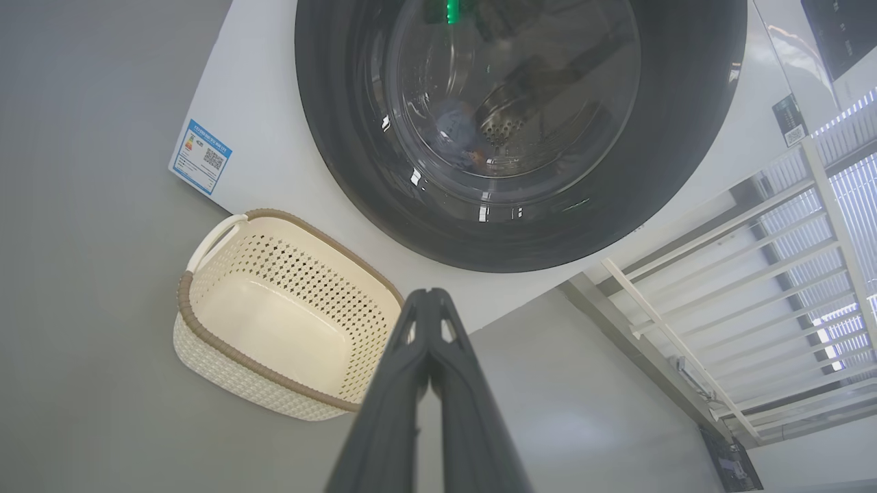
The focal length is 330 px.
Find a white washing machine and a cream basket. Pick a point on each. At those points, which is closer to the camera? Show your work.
White washing machine: at (261, 117), depth ≈ 43.2 cm
Cream basket: at (225, 372), depth ≈ 35.3 cm
Comparison: 35.3 < 43.2
Closer: cream basket
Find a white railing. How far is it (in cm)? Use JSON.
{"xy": [719, 287], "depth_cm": 139.4}
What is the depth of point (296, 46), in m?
0.354
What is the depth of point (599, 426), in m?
1.031
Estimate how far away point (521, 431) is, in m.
0.757
